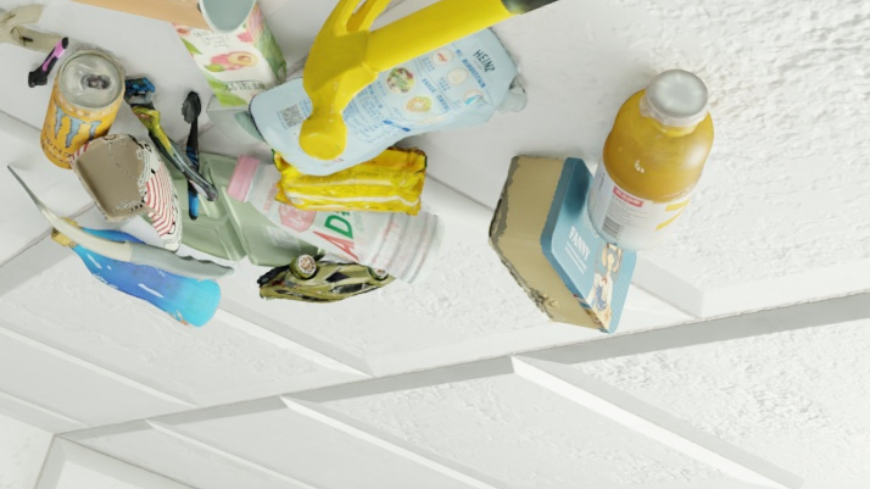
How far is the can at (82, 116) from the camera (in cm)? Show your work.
Opposite edges: (97, 49), (68, 169)
Actual size across the line of sight ≈ 10.8 cm
Apparent size = sqrt((97 - 68)^2 + (169 - 49)^2) = 123 px
Focal length ≈ 1120 px
Distance = focal length * actual size / apparent size = 1120 * 10.8 / 123 = 98.3 cm
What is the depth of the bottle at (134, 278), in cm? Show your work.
Opposite edges: (70, 245), (208, 320)
Actual size across the line of sight ≈ 18.4 cm
Apparent size = sqrt((208 - 70)^2 + (320 - 245)^2) = 157 px
Distance = focal length * actual size / apparent size = 1120 * 18.4 / 157 = 131.3 cm
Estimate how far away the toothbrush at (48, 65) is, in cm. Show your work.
Opposite edges: (69, 42), (28, 86)
Actual size across the line of sight ≈ 4.9 cm
Apparent size = sqrt((69 - 28)^2 + (86 - 42)^2) = 60 px
Distance = focal length * actual size / apparent size = 1120 * 4.9 / 60 = 91.5 cm
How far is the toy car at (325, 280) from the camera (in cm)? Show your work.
Opposite edges: (262, 274), (389, 284)
Actual size across the line of sight ≈ 13.0 cm
Apparent size = sqrt((389 - 262)^2 + (284 - 274)^2) = 127 px
Distance = focal length * actual size / apparent size = 1120 * 13.0 / 127 = 114.6 cm
